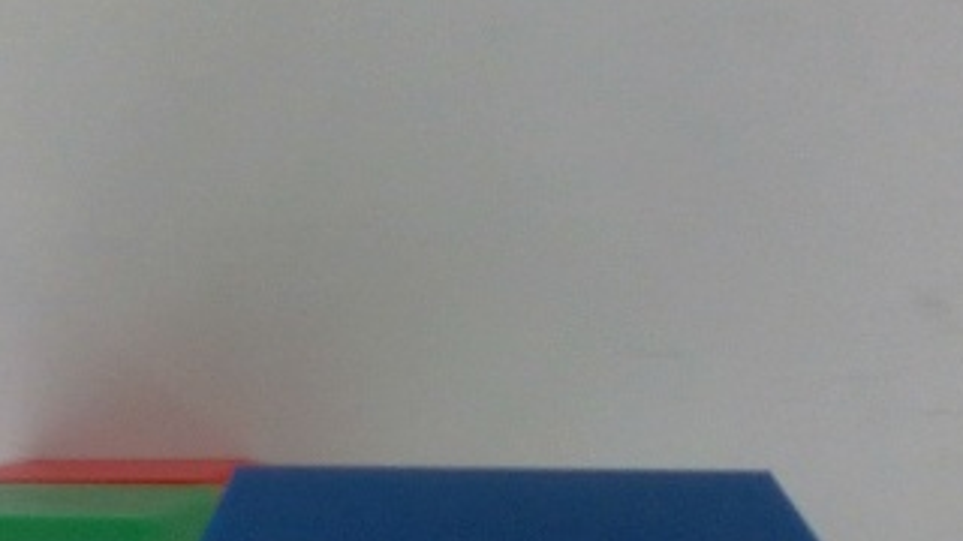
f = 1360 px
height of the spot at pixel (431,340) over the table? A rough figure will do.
The spot at pixel (431,340) is 0 centimeters above the table.

